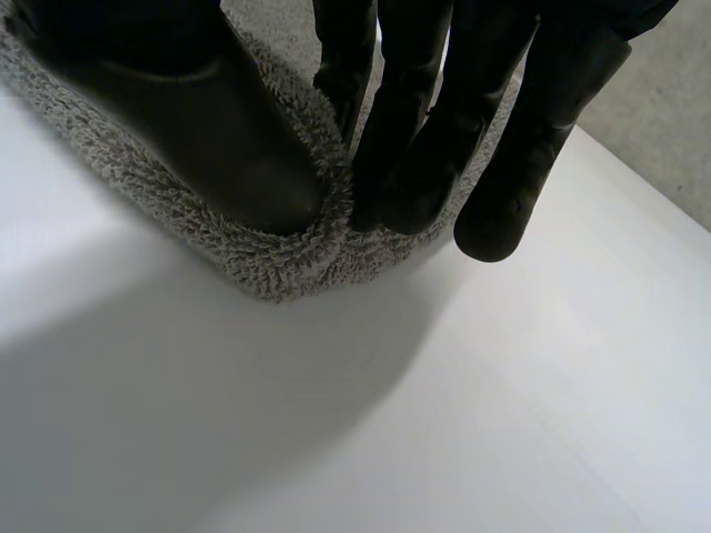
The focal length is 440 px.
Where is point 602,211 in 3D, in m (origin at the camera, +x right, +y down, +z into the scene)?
(0.244, -0.050, 0.422)

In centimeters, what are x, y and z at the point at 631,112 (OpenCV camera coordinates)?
(35.7, -19.2, 55.3)

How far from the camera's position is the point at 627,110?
555mm

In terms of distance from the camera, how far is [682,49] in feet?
1.66

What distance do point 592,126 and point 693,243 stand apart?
20.0 centimetres

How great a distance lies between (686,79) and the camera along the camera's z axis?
0.51 meters

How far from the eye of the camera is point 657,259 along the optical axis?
39.9 cm

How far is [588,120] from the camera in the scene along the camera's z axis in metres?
0.58

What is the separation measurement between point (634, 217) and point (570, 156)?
0.311 ft

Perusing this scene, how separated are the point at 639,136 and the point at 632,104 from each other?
0.132 feet

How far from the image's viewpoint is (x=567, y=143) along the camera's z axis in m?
0.51

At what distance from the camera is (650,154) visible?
557 mm

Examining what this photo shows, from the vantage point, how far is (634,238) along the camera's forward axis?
41.1 centimetres

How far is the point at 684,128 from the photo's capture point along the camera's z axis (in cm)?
52.9

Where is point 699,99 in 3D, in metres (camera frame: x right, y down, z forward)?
(0.411, -0.194, 0.513)
